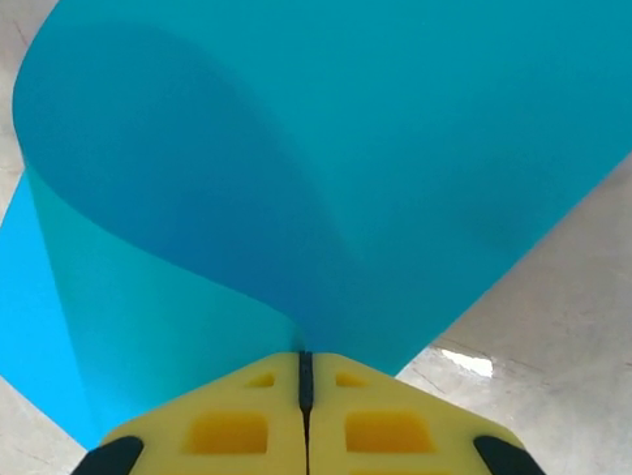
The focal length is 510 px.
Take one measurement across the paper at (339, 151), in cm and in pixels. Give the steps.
Real span ≈ 12.4 cm
Opposite edges: (22, 151), (630, 151)
Span in the image = 630 - 22 = 608 px
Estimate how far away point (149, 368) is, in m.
0.127
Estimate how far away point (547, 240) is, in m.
0.089
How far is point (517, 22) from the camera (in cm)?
8.1
